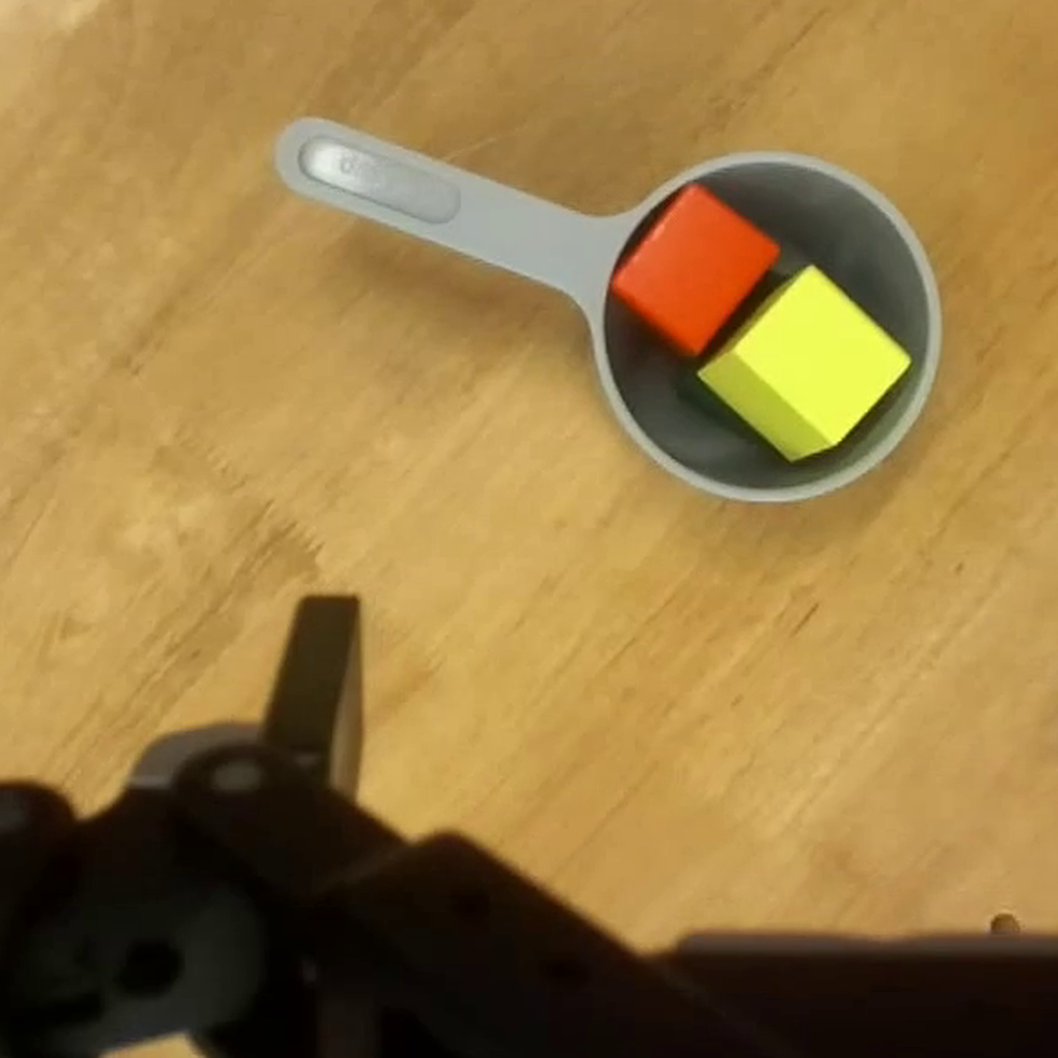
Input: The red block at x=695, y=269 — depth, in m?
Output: I'd estimate 0.323m.
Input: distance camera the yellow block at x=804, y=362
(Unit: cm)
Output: It's roughly 31.9cm from the lens.
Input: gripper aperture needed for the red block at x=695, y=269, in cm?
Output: 3.0cm, roughly.
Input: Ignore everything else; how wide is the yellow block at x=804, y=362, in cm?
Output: The yellow block at x=804, y=362: about 3.8cm.
